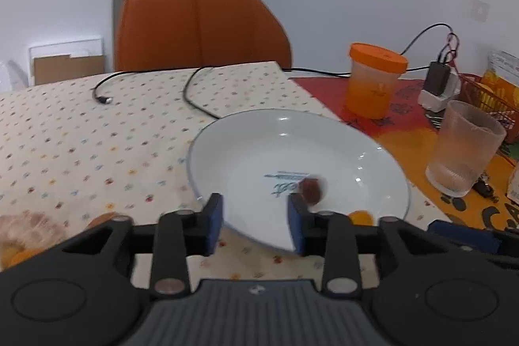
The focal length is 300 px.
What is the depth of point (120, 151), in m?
0.30
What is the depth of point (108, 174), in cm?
26.4
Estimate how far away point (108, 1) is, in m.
1.36
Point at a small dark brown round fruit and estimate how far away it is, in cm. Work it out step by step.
Position in the image: (311, 186)
Edges: (309, 177), (313, 204)
Size in pixels = √((313 − 309)² + (204 − 177)²) = 27 px
True size ≈ 2.5 cm
Distance from the camera = focal length × true size ÷ size in pixels = 300 × 2.5 ÷ 27 = 27.8 cm
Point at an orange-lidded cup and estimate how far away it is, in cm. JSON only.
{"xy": [377, 67], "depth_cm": 41.4}
